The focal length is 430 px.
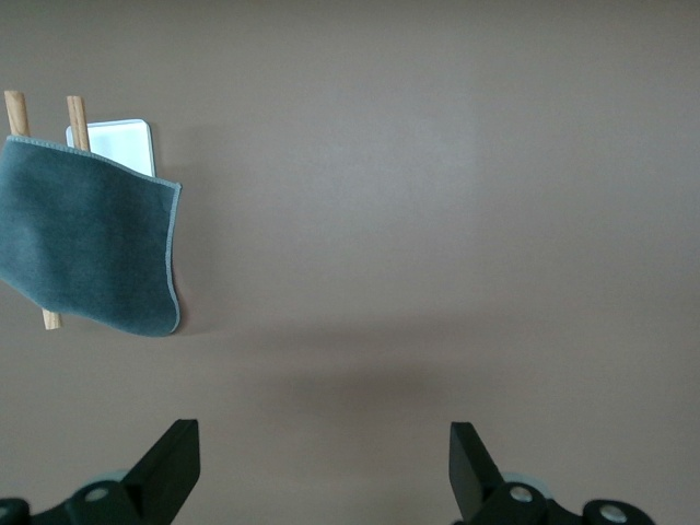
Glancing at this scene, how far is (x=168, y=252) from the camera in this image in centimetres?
54.8

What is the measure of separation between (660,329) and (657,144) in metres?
0.233

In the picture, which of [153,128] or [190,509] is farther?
[190,509]

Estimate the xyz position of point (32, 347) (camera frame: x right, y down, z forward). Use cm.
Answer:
(-44.0, 11.0, 57.6)

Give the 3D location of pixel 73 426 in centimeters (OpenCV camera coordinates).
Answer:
(-38.8, 22.0, 58.3)

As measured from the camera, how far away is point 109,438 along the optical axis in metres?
0.582

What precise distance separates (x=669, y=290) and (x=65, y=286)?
2.332 feet

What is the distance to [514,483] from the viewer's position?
10.6 cm

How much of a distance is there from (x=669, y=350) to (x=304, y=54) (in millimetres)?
599

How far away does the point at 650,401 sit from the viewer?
547 millimetres

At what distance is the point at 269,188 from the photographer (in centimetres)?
54.4

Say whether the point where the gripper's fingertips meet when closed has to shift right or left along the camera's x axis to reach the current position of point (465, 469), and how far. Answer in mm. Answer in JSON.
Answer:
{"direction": "right", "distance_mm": 44}

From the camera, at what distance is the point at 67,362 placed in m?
0.576

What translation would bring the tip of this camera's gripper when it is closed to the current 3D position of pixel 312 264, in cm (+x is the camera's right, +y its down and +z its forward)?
(-4.3, -6.6, 38.6)

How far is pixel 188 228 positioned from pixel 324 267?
186mm

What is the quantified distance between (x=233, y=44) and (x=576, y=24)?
16.65 inches

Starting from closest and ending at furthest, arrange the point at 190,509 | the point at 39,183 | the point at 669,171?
1. the point at 39,183
2. the point at 669,171
3. the point at 190,509

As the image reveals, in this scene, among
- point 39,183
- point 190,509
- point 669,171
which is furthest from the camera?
point 190,509

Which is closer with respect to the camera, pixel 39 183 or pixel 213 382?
pixel 39 183

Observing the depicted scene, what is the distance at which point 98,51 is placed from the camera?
0.536m

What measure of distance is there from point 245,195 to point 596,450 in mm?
570

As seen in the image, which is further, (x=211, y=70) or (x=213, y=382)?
(x=213, y=382)

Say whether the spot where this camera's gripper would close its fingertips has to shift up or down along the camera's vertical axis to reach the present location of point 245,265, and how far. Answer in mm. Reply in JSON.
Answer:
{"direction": "up", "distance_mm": 65}

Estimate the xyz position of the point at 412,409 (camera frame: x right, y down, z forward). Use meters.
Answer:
(0.079, 0.189, 0.561)

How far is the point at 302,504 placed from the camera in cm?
57.9

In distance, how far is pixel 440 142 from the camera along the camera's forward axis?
530 mm

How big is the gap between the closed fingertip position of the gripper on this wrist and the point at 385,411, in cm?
42.2
